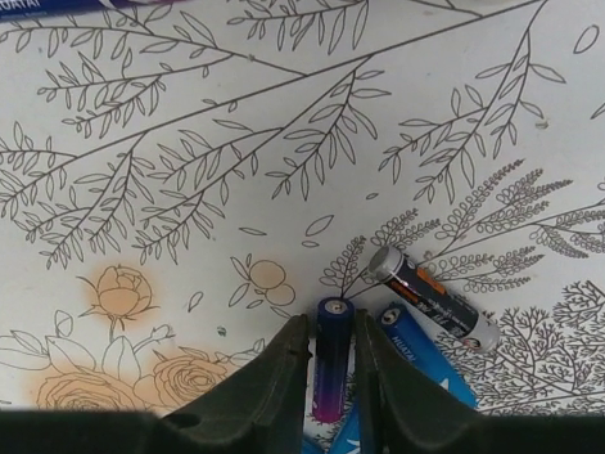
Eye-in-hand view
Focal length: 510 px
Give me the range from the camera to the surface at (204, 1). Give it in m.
0.113 meters.
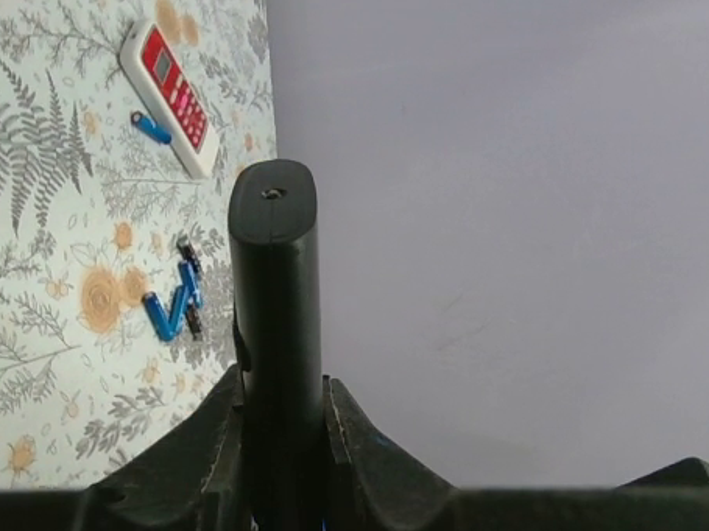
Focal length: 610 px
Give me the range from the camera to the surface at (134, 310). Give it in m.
0.439 meters.
